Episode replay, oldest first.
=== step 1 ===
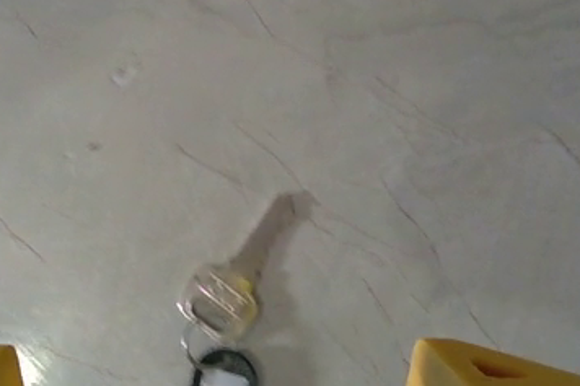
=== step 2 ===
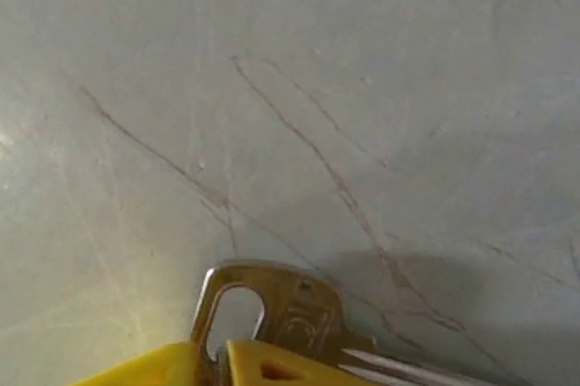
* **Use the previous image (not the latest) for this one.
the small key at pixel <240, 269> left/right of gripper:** Right
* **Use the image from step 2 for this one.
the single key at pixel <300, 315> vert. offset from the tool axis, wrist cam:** Up by 1 cm
